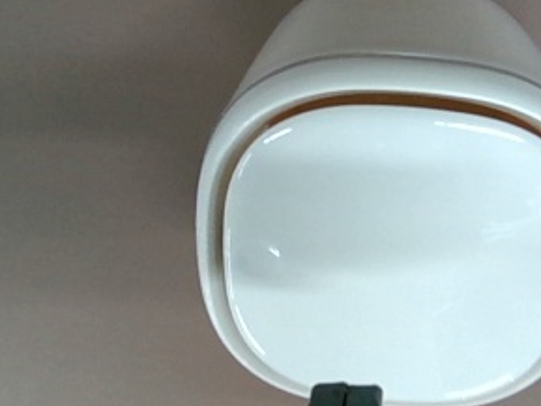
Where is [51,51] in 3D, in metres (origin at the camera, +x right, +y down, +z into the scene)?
(-0.102, -0.073, 0.362)

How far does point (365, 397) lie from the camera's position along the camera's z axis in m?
0.14

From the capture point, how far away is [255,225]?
0.746 feet

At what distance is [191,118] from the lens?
368 mm

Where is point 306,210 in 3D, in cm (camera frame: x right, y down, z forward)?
(1.1, 0.2, 22.2)

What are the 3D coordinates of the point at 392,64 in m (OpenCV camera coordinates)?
(0.035, -0.040, 0.202)

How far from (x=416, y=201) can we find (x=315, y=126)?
0.125 feet

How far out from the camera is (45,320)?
0.46 meters

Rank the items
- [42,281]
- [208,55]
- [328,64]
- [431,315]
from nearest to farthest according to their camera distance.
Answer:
[328,64] < [431,315] < [208,55] < [42,281]

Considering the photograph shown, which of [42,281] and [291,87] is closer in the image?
[291,87]

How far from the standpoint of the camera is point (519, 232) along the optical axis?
214mm

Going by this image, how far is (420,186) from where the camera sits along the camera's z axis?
0.21 meters

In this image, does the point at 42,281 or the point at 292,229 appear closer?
the point at 292,229

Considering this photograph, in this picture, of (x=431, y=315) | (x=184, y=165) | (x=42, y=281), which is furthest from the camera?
(x=42, y=281)

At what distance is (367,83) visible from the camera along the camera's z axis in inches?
7.91

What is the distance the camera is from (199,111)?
0.36 meters

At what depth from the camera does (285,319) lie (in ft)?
0.80

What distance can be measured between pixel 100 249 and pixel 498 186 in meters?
0.27

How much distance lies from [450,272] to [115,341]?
28.1 cm

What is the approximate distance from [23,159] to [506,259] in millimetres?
270

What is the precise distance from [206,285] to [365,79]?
8.8cm

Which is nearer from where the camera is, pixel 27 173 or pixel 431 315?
pixel 431 315

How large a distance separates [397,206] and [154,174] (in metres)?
0.20
